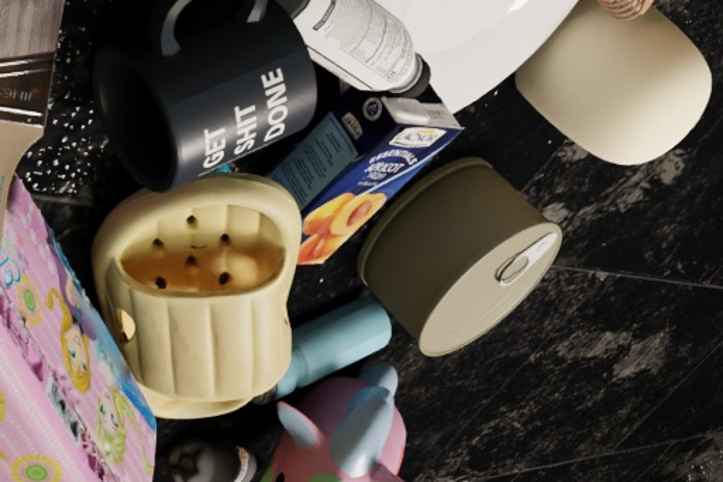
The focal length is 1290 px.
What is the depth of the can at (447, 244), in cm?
91.3
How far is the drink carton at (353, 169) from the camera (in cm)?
73.3
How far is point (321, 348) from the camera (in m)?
0.90
